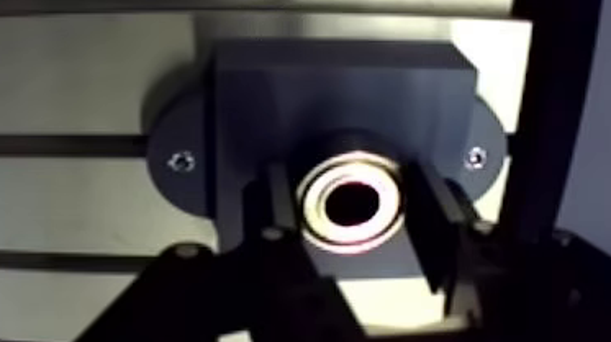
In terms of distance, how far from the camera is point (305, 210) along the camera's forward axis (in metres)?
0.18

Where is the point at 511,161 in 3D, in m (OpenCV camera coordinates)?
(0.075, -0.003, 0.221)

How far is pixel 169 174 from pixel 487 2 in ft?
0.38

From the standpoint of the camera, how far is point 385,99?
174 mm

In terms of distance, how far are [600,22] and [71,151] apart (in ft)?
0.56

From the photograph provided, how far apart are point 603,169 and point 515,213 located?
0.127 ft

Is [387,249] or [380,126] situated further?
[387,249]

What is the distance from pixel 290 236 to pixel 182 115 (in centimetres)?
6.8

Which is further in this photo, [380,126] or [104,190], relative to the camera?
[104,190]

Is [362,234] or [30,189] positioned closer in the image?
[362,234]

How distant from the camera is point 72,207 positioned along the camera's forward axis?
8.25 inches

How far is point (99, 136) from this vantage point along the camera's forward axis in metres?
0.20

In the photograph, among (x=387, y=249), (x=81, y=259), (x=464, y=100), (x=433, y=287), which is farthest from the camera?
(x=81, y=259)

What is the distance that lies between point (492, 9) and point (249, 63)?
85mm

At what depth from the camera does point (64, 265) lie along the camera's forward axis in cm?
22.5

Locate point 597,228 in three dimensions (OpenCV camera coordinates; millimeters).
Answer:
(117, 24, 233)

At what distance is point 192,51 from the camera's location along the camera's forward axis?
0.19m

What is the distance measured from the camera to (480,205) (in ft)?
0.75

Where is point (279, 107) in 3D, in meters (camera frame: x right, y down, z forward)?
(-0.007, -0.017, 0.172)

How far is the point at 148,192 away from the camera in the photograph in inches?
8.26

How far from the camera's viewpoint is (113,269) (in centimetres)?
22.7

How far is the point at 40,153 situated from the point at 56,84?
1.11 inches

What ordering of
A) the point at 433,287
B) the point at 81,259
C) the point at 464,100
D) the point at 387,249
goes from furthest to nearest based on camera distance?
1. the point at 81,259
2. the point at 387,249
3. the point at 464,100
4. the point at 433,287
